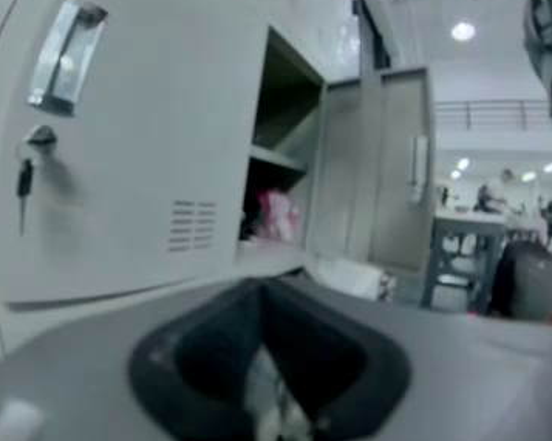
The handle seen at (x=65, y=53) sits 0.118 meters from the camera.
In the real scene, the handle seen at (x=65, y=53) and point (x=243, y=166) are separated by 0.257 meters, point to point.
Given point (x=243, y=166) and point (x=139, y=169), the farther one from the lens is point (x=243, y=166).
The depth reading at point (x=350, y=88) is 0.476 meters.
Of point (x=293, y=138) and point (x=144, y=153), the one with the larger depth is point (x=293, y=138).
